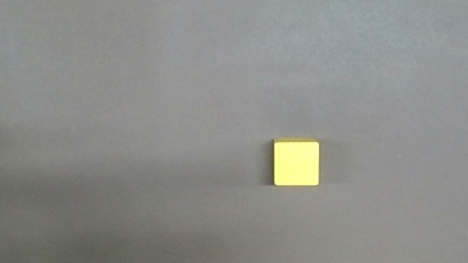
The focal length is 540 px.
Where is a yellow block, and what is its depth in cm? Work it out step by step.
Pixel: (297, 156)
Edges: (296, 139), (296, 185)
Size in pixels = 185 - 139 = 46 px
Real size ≈ 5.3 cm
Distance from the camera = focal length × real size / size in pixels = 540 × 5.3 / 46 = 62.2 cm
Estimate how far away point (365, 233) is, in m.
0.680
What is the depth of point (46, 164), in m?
0.661
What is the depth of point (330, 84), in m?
0.650
